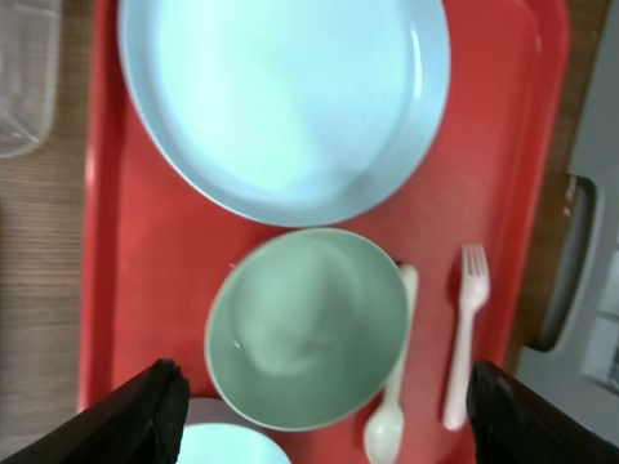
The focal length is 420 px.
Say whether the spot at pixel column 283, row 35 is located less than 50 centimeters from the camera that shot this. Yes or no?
Yes
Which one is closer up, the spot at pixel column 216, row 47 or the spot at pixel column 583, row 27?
The spot at pixel column 216, row 47 sits closer.
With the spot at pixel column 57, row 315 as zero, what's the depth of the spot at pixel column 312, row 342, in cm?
It's 5.0 centimeters farther away.
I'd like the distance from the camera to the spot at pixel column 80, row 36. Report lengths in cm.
About 21.1 centimeters from the camera.
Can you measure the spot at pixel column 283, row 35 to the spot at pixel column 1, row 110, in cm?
I get 14.6 centimeters.
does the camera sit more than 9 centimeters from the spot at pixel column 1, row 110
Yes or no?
Yes
